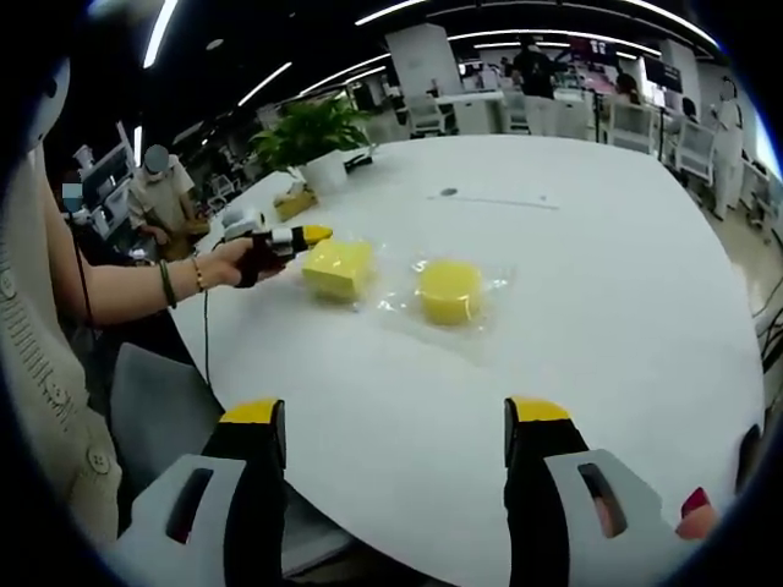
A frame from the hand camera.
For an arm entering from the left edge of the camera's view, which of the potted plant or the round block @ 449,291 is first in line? The potted plant
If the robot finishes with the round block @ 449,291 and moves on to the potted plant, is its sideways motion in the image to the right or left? Left
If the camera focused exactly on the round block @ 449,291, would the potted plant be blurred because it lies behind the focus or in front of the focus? Behind the focus
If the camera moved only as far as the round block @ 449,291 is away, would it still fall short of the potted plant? Yes
